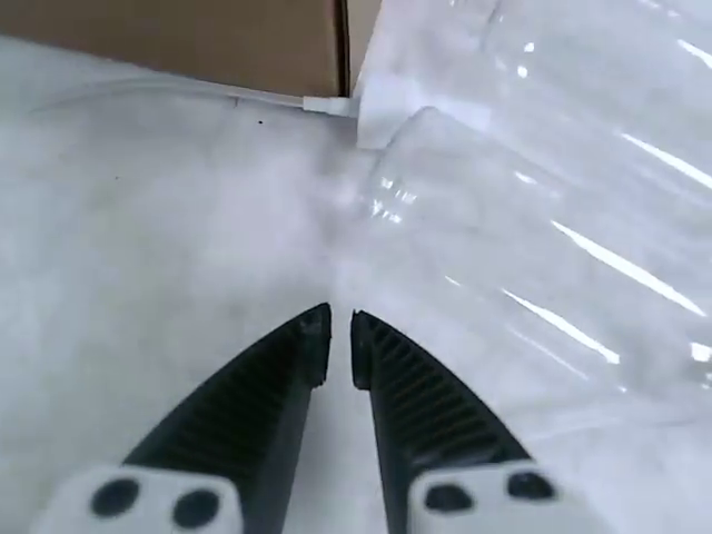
1. Say how far the uncapped bottles at 533,255 is from point 511,436. Use inches. Just the number.
3.1
2. What distance separates point 511,436 from the camera (inches)? Just the number.
3.6
3. By how much does the camera's distance to the uncapped bottles at 533,255 exceed its distance to point 365,500 (inches)? Just the number.
0.8
4. Could you check if point 634,25 is closer to the camera than 3.6 inches?
No.
5. Camera-to-point 556,256 range (inches)? Just the number.
6.2
